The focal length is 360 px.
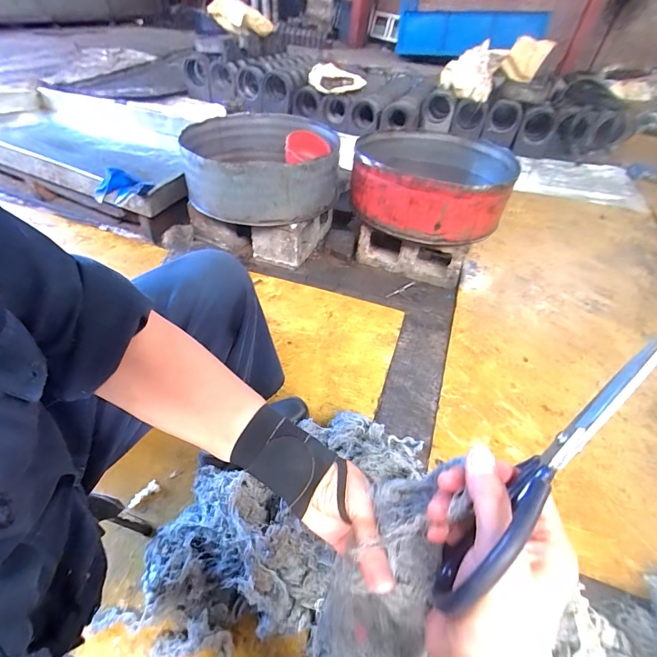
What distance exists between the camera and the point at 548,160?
7.092ft

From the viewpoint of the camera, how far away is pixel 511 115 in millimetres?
2190

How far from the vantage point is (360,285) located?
4.147ft

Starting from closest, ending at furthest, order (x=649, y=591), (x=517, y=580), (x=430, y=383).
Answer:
1. (x=517, y=580)
2. (x=649, y=591)
3. (x=430, y=383)

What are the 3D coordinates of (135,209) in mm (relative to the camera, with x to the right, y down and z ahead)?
(-711, -438, 1316)

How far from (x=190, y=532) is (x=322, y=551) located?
239 mm

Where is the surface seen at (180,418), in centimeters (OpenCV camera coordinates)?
(-12.7, 7.7, 30.6)

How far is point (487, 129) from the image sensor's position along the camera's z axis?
2.31 m

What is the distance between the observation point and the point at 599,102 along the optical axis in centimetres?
211.6

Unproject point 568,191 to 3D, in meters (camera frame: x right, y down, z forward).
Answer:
(1.300, -0.744, 1.930)

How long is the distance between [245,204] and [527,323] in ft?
3.26

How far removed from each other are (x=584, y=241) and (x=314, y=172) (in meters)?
1.21

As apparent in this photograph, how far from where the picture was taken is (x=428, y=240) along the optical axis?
3.744 feet

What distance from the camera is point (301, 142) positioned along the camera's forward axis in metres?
1.36

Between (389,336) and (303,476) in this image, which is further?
(389,336)

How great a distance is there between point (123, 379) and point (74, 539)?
16.3 cm

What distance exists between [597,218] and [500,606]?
2031 mm

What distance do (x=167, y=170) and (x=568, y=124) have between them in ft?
7.78

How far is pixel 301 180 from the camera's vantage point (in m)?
1.11

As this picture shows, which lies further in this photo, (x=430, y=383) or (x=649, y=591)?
(x=430, y=383)

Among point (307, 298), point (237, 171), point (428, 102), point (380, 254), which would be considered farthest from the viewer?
point (428, 102)

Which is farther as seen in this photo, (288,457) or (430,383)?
(430,383)

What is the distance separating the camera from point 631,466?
840 millimetres
